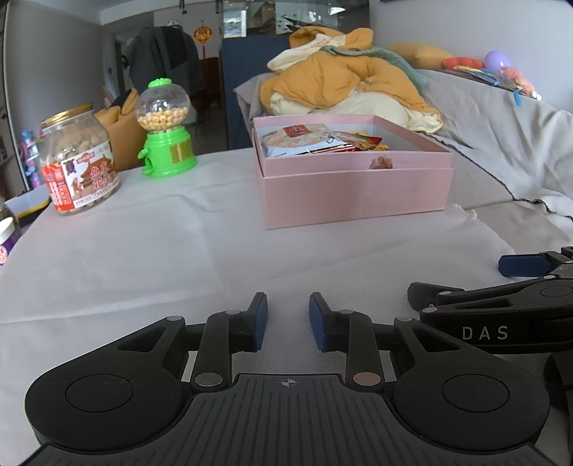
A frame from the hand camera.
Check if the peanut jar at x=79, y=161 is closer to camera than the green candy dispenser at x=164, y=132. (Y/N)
Y
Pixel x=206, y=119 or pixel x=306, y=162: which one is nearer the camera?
pixel x=306, y=162
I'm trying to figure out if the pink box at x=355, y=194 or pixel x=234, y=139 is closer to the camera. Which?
the pink box at x=355, y=194
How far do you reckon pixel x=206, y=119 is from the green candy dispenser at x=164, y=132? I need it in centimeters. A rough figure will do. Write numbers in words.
two hundred ninety-seven centimetres
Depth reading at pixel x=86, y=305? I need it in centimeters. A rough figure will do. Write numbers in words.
sixteen centimetres
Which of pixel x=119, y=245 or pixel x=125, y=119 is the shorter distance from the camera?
pixel x=119, y=245
